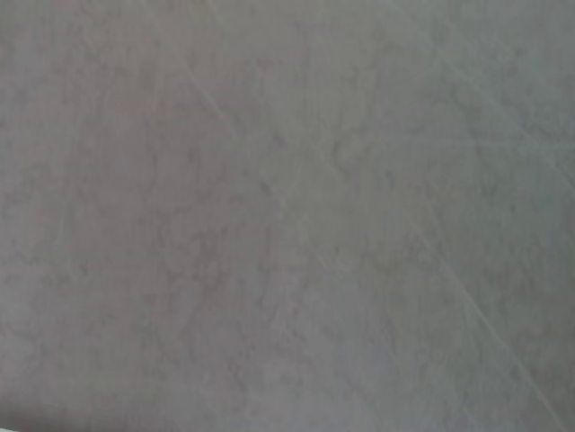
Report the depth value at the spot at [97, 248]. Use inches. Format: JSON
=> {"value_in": 25.8}
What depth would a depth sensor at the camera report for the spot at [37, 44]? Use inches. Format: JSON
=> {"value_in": 27.2}
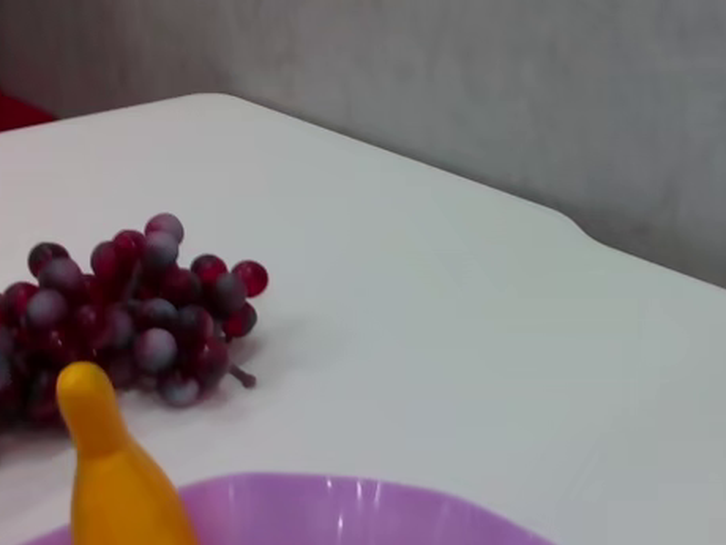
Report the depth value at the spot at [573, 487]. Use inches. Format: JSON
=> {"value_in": 15.2}
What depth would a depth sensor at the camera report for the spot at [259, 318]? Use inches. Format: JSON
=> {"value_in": 20.0}
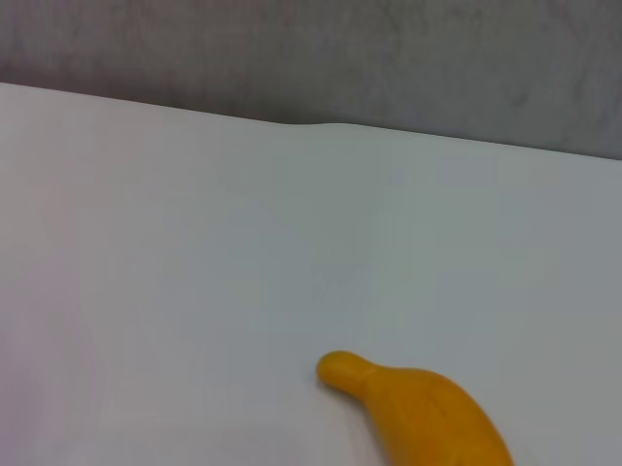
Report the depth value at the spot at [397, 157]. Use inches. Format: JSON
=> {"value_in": 19.2}
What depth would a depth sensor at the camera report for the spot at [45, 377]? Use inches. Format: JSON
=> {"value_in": 9.9}
